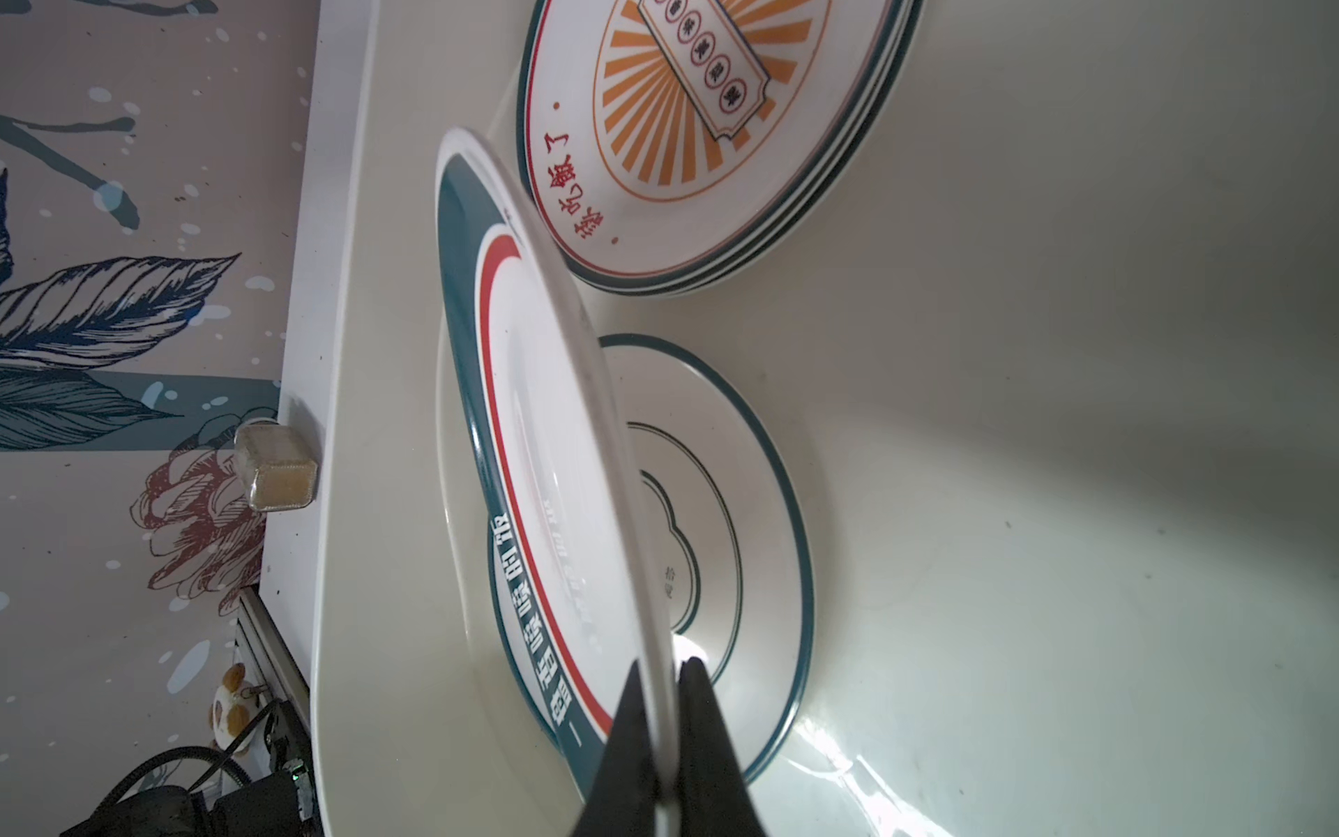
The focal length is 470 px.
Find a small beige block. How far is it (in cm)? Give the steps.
Location: (276, 466)
Edge pixels: (273, 423), (280, 510)
Apparent span = √((280 − 273)² + (510 − 423)²) = 87 px
Real span ≈ 9.1 cm
Distance = focal length × real span / apparent span = 470 × 9.1 / 87 = 49.2 cm
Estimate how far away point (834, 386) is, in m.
0.160
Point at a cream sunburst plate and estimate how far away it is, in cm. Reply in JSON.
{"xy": [662, 88], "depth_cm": 19.3}
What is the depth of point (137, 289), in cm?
50.6
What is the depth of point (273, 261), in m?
0.584
